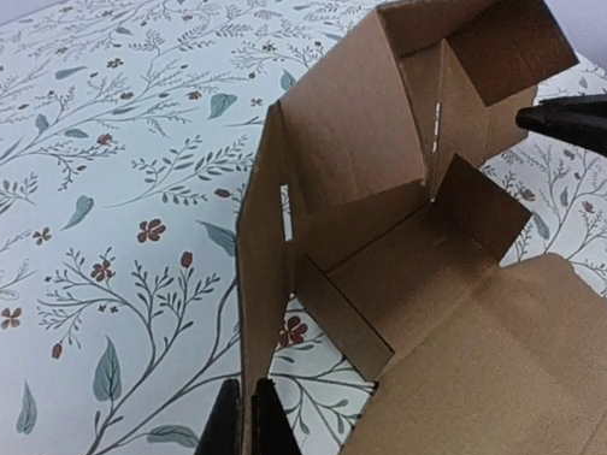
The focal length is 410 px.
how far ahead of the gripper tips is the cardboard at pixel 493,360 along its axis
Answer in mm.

50 millimetres

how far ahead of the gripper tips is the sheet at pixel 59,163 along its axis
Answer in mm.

186 millimetres

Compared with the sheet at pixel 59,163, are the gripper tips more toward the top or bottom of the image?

bottom

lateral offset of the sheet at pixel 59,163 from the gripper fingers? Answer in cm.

left: 13.2 centimetres

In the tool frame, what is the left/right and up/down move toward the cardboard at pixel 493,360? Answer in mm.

right: 118 millimetres, down: 57 millimetres

